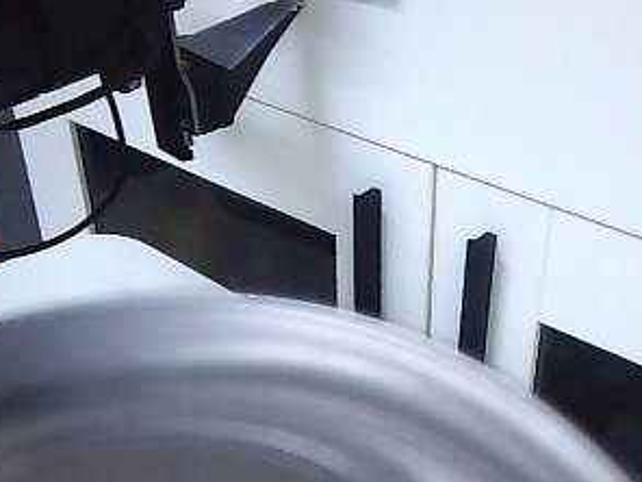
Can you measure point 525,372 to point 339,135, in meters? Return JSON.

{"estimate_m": 0.169}

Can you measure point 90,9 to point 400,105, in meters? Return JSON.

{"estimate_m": 0.173}

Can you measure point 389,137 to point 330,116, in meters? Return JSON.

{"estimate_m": 0.042}

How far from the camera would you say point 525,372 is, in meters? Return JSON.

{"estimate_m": 0.540}

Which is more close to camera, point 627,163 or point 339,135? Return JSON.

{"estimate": "point 627,163"}

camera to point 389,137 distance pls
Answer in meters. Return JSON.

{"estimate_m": 0.536}

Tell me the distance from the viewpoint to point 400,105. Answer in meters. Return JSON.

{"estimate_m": 0.522}

